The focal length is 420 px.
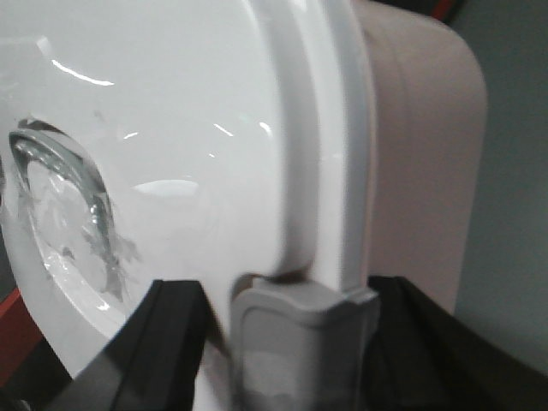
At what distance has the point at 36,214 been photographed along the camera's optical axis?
188 mm

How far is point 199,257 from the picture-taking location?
0.353 feet

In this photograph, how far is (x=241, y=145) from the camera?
89mm

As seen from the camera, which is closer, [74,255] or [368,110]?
[368,110]

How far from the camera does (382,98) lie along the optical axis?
9.0 centimetres

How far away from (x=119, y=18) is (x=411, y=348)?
98mm

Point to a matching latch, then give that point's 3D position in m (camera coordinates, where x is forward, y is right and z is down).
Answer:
(300, 335), at (0.080, 0.005, 0.027)

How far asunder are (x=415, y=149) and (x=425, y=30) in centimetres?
3.5

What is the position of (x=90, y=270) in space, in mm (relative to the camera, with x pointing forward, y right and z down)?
(162, -70, 30)

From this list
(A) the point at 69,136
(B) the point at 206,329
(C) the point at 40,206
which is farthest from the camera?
(C) the point at 40,206

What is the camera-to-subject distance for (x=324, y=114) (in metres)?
0.08

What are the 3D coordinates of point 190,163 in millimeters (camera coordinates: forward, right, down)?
(101, -20, -7)

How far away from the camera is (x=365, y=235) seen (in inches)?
3.40

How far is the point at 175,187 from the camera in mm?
109

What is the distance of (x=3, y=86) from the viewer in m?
0.16

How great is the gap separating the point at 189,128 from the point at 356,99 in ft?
0.13

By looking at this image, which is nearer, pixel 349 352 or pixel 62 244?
pixel 349 352

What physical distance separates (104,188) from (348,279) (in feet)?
0.28
